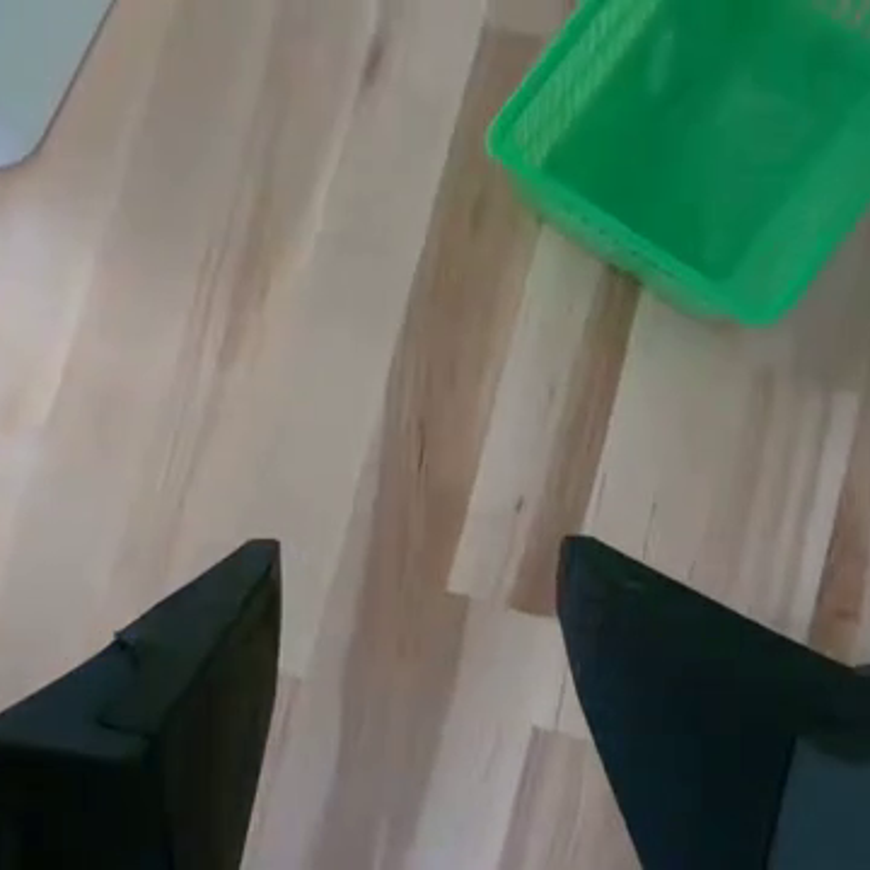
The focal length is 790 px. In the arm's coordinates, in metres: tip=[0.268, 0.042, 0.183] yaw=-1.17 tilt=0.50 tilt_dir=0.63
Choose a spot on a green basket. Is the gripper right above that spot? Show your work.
Green basket: pixel (704, 131)
Spot straight below the gripper: (449, 559)
Offset right in the picture: about 0.104 m
Offset up in the picture: about 0.169 m
Picture right, in the arm's axes = (cos(yaw), sin(yaw)) = (cos(-1.17), sin(-1.17)) = (0.390, -0.921)
Picture up, in the arm's axes = (-sin(yaw), cos(yaw)) = (0.921, 0.390)
Move = offset right * picture right + offset up * picture up = 0.104 * (0.390, -0.921) + 0.169 * (0.921, 0.390) = (0.196, -0.030) m
Goal = tip + move = (0.268, 0.042) + (0.196, -0.030) = (0.464, 0.012) m
Distance to move = sqrt(0.196^2 + (-0.030)^2) = 0.198 m
Lined up (within 0.02 m)? 0.198 >= 0.02, so no
